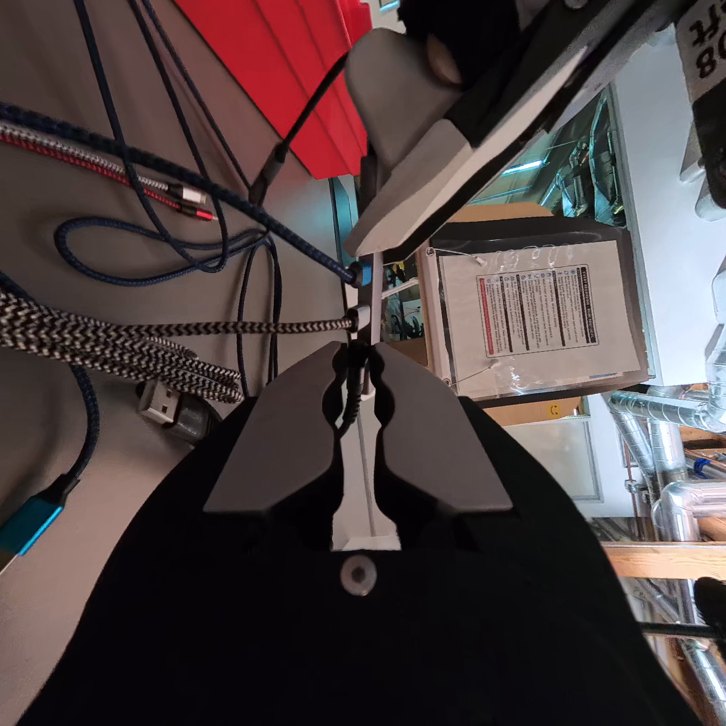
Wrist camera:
[request] closest to cam between the surface at 651,198 and the surface at 249,97? Reply in plain English.
[reply] That's the surface at 249,97.
[request] How far back from the lens is the surface at 437,592, in millimetres? Reply in plain English.
[reply] Close to 48 mm.
[request] Less than 500 mm from the camera: is that where the surface at 256,111 is? (yes/no)
[reply] yes
[request] what depth is the surface at 646,214 at
Use millimetres. Reply in plain English.
[reply] Its depth is about 2313 mm.
[request] Distance from camera to the surface at 452,529: does it exceed 140 mm? (yes/no)
[reply] no
[request] Give me the range from the camera to the surface at 406,225. Use millimetres. Reply in plain English.
[reply] It's about 117 mm away.
